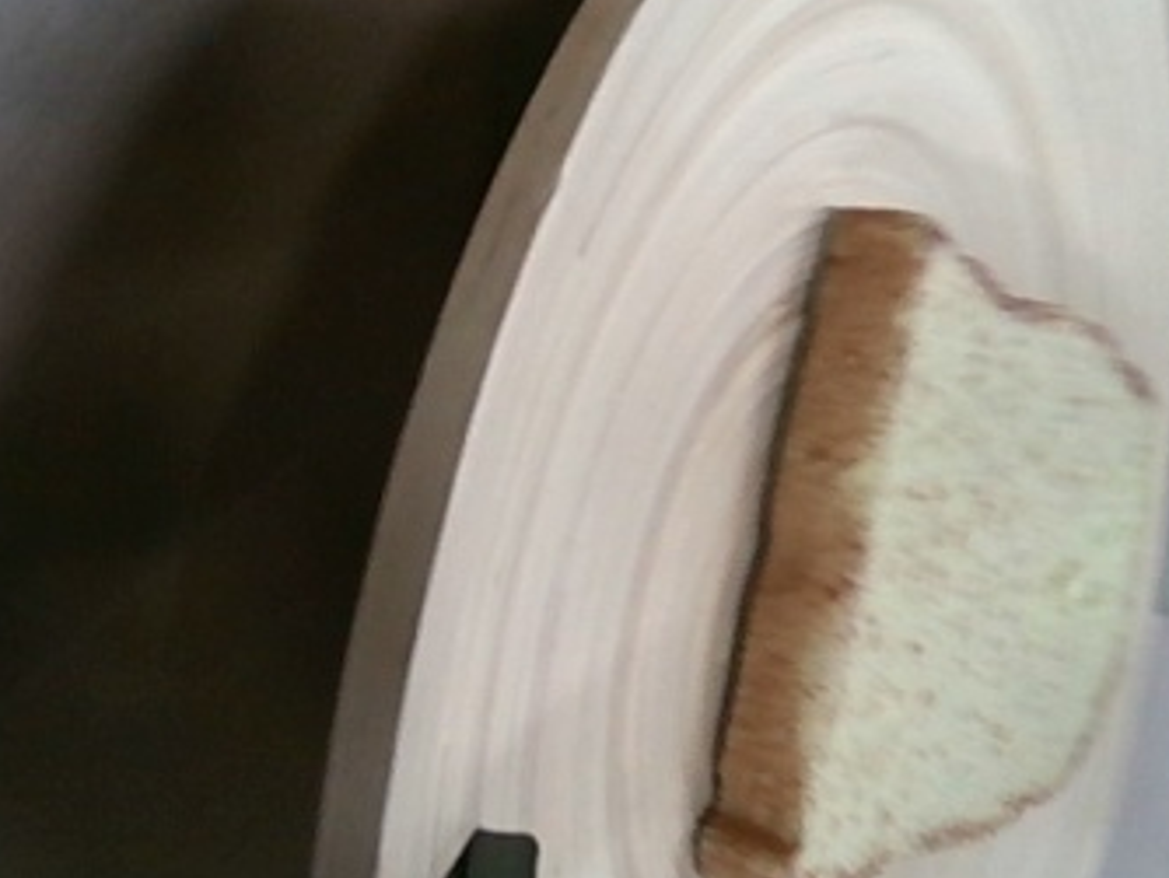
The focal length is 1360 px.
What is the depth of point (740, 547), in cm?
23.1
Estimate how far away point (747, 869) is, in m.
0.23
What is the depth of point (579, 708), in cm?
19.7
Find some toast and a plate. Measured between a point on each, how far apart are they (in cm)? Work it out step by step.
Toast: pixel (946, 582), depth ≈ 24.9 cm
Plate: pixel (775, 127), depth ≈ 20.2 cm
Offset in the image plane ≈ 8.3 cm
Depth offset = 24.9 - 20.2 = 4.7 cm
Distance = √(offset in the image plane² + depth offset²) = √(8.3² + 4.7²) = 9.5 cm
